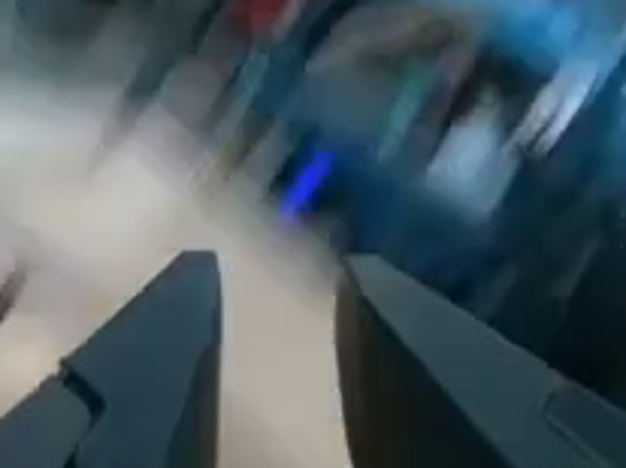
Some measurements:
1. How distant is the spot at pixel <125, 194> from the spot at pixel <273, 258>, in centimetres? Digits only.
14.0
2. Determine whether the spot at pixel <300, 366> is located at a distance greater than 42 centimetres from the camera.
yes
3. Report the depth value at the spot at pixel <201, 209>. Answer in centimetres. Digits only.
75.0
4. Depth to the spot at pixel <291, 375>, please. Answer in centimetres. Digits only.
62.0
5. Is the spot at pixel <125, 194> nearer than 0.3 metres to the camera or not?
no
